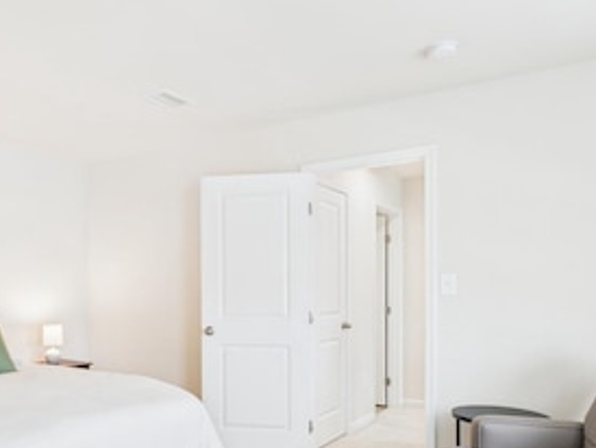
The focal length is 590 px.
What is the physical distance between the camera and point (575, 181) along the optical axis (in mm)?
3755

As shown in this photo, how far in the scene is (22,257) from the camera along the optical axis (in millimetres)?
4773

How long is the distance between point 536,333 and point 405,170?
10.1 feet

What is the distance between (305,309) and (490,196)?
1.35 m

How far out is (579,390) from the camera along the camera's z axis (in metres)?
3.60

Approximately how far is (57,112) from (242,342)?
209 cm

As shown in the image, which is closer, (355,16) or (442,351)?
(355,16)

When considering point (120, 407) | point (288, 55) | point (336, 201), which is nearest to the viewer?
point (120, 407)

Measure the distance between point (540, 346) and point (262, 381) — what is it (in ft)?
5.74

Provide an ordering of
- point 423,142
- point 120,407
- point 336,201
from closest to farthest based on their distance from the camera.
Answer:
point 120,407 → point 423,142 → point 336,201

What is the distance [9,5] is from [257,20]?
3.70 feet

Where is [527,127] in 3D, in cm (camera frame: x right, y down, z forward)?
(127, -52, 390)

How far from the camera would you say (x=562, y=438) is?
9.86 feet

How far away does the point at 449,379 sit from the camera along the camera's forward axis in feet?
12.8

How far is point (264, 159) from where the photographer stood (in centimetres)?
474

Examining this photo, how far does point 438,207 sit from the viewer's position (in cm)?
405

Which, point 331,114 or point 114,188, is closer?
point 331,114

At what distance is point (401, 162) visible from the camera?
4.27m

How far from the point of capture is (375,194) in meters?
6.14

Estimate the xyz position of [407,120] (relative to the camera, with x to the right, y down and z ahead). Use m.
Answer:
(0.66, -0.64, 4.23)

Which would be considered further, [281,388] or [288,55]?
[281,388]

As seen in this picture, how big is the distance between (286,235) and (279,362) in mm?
905

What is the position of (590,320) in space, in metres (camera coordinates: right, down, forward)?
(1.57, 0.57, 3.62)
